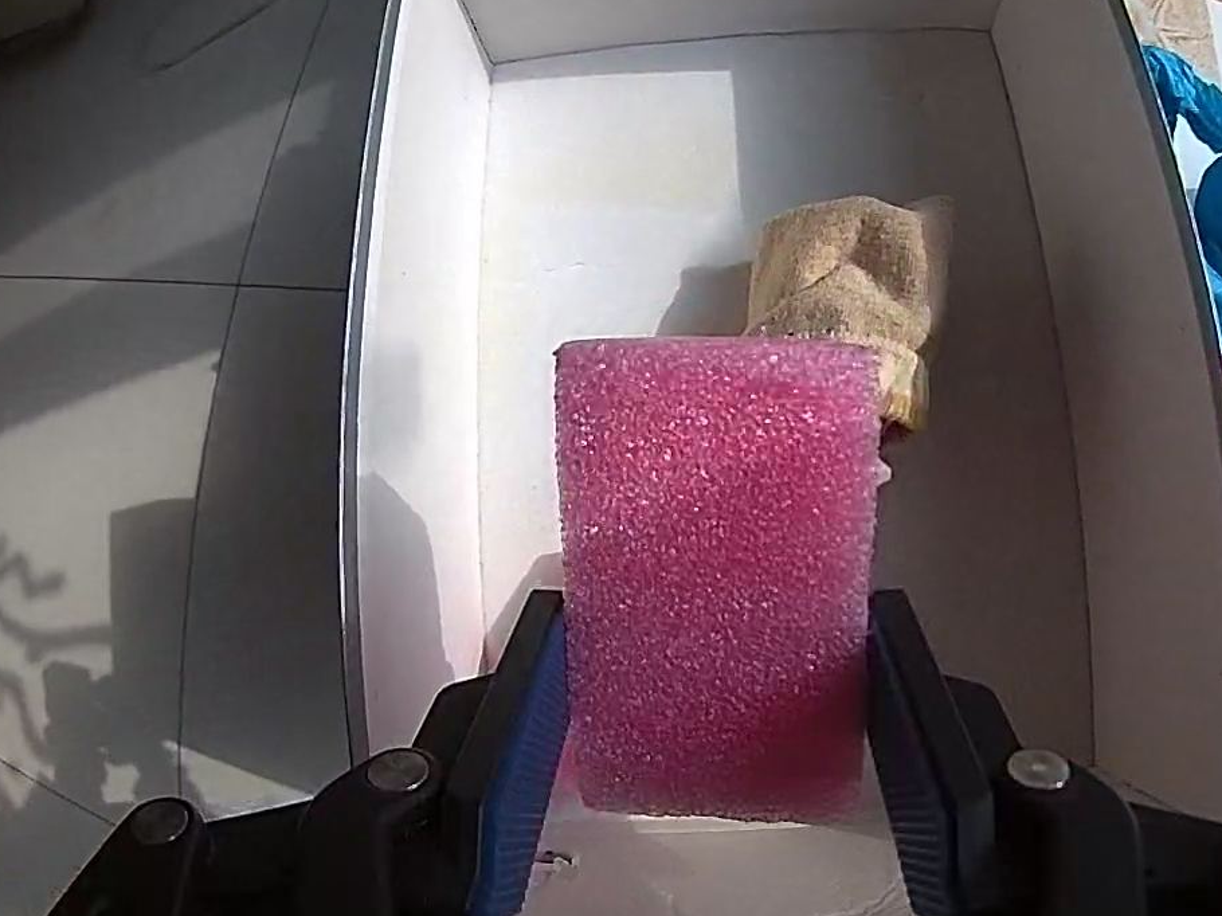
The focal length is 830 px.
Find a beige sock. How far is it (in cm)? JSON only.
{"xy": [857, 284], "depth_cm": 22.7}
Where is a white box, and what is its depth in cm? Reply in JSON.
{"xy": [373, 243], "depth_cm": 18.6}
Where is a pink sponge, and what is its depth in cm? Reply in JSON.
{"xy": [716, 566], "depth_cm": 10.9}
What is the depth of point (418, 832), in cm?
7.0
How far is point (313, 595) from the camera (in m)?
0.824
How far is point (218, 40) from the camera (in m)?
0.982
